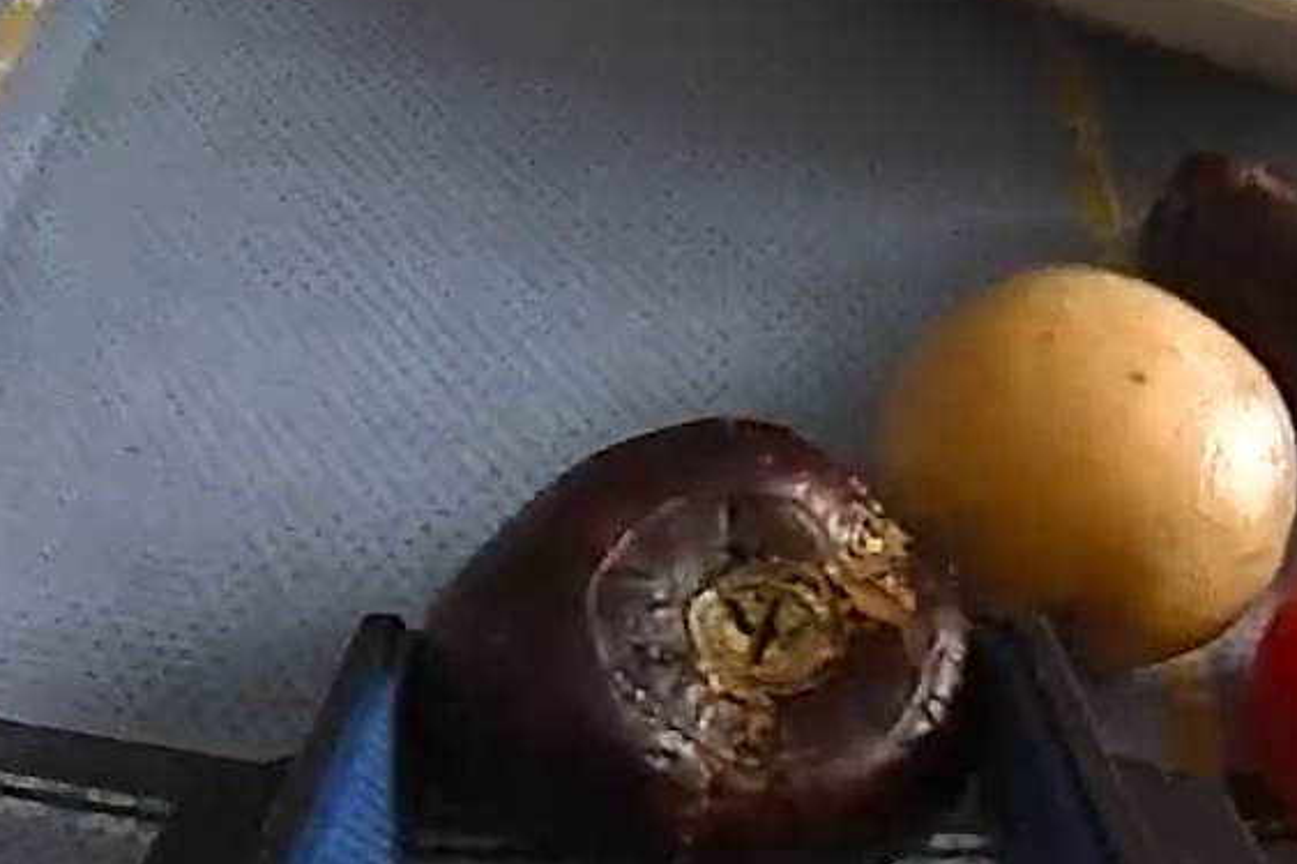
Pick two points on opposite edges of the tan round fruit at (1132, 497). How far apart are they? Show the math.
Physical span ≈ 4.3 cm
Edge pixels: (949, 314), (1247, 612)
Span in the image = √((1247 - 949)² + (612 - 314)²) = 421 px
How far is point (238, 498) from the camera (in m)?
0.148
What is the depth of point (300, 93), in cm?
18.8
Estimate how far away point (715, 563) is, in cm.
11.3
